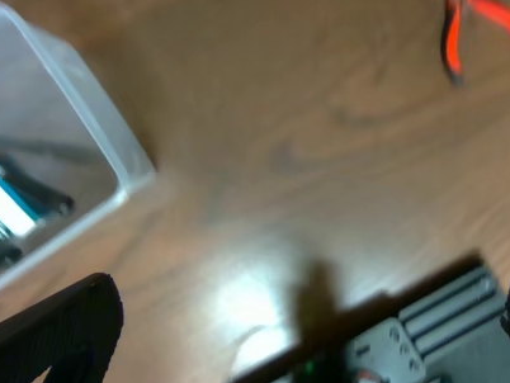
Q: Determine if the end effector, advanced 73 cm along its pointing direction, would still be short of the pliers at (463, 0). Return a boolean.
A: False
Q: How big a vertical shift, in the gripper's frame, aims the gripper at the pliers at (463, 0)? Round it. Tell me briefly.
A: Offset is 4 cm up.
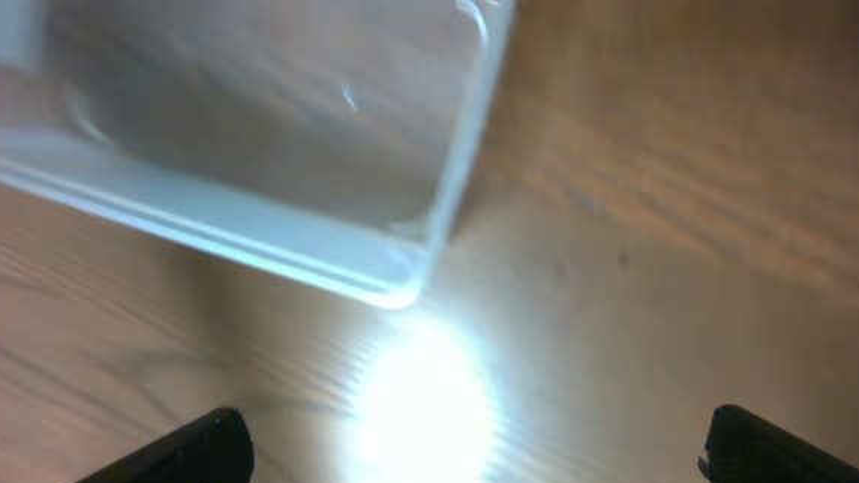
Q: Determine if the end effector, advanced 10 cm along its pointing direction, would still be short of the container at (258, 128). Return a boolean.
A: True
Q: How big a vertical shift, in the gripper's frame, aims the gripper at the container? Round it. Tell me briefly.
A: Offset is 2 cm up.
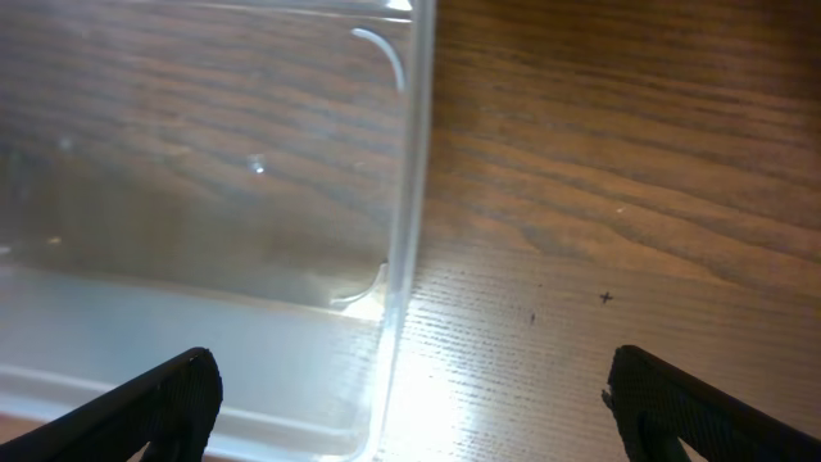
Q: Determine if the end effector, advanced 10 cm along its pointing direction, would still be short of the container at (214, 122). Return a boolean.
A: True
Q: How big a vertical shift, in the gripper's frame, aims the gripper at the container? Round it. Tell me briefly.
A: Offset is 3 cm up.
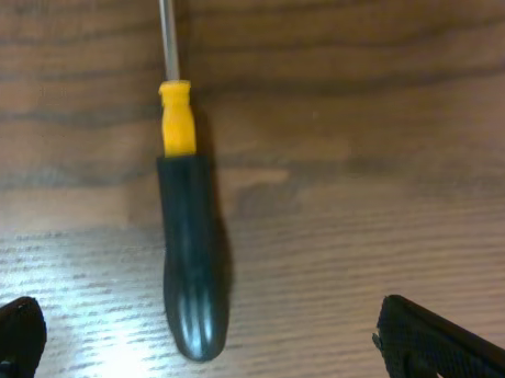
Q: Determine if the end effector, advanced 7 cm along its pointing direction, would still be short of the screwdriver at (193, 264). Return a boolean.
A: False
